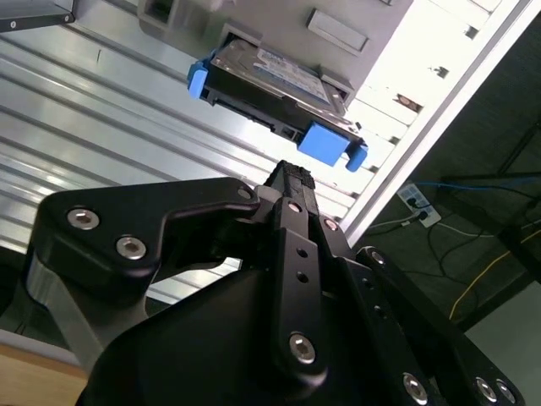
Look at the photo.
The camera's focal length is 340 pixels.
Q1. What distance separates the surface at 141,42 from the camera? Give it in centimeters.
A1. around 32 cm

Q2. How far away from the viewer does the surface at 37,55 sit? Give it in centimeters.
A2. around 33 cm

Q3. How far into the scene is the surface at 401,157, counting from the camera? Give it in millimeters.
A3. around 383 mm

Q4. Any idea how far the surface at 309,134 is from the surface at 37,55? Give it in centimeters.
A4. around 31 cm

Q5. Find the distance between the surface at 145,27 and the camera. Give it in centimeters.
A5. around 31 cm

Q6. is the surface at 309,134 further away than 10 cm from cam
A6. yes

